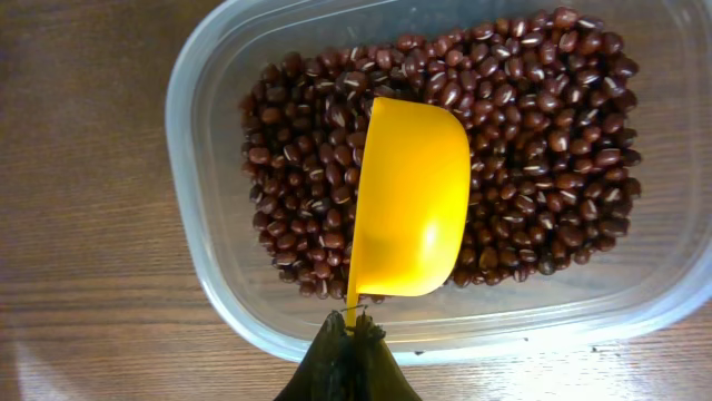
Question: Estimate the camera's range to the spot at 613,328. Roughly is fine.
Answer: Estimated at 0.18m.

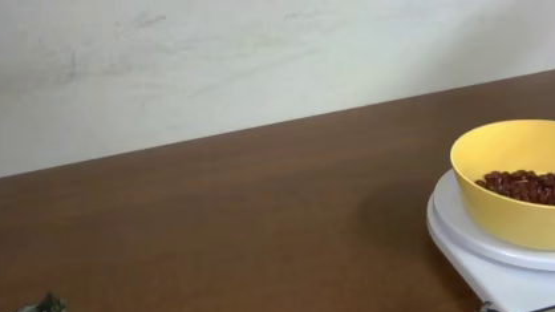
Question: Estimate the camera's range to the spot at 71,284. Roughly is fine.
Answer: Estimated at 0.38m.

